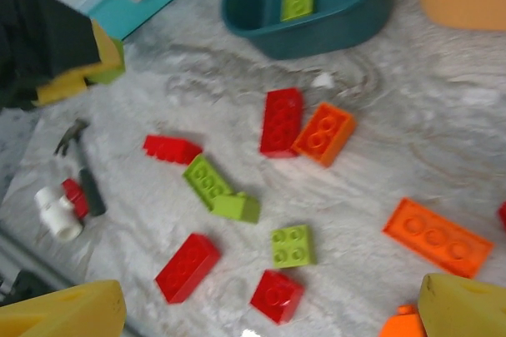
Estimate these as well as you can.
<question>If the arm swaps the places of the small red plastic brick seen at (197, 256) and the orange brick seen at (448, 245), which way does the orange brick seen at (448, 245) travel in the image, right or left?</question>
<answer>left</answer>
<question>If a detector's box for the small red plastic brick seen at (197, 256) landed squarely on the orange brick seen at (448, 245), is the box displaced to the right or left of where it belongs?</question>
<answer>right</answer>
<question>Which of the glossy red brick seen at (284, 104) or the orange brick seen at (448, 245) leaves more empty space between itself and the top of the image?</question>
<answer>the orange brick</answer>
<question>If fog creeps into the image from the top edge, which of the orange brick seen at (448, 245) or the glossy red brick seen at (284, 104) is swallowed first?</question>
<answer>the glossy red brick</answer>
